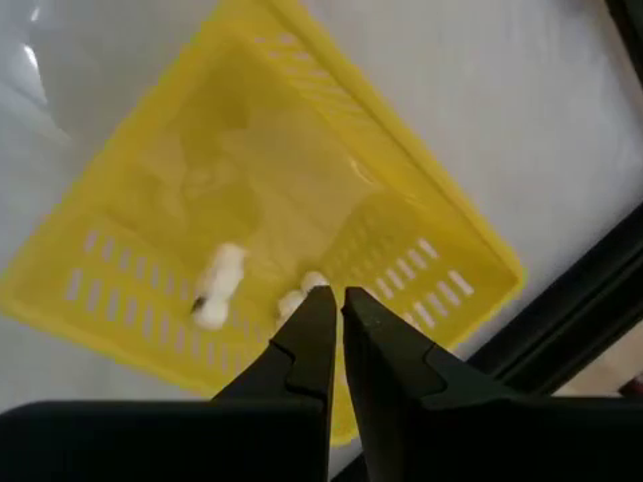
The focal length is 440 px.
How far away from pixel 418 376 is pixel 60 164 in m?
0.15

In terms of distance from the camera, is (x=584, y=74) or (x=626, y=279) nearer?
(x=584, y=74)

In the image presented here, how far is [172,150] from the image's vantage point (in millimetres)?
168

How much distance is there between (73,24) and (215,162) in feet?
0.21

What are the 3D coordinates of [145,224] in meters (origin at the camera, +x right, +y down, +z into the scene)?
(-0.073, -0.007, 0.178)

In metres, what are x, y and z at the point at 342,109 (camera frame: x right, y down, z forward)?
(0.007, -0.044, 0.147)

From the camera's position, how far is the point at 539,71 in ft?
0.67

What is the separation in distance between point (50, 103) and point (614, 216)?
11.79 inches

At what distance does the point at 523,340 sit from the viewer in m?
0.28

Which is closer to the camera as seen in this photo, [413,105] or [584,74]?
[413,105]

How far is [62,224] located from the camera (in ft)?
0.39

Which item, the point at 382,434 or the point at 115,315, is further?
the point at 115,315

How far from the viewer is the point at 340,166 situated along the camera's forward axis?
192mm

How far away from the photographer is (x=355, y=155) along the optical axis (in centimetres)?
18.9

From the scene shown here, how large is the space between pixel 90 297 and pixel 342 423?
0.12 meters

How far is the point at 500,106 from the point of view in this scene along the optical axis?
0.21 m

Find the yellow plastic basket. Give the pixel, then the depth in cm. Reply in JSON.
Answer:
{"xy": [134, 174], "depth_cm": 16.7}

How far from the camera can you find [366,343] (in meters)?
0.08
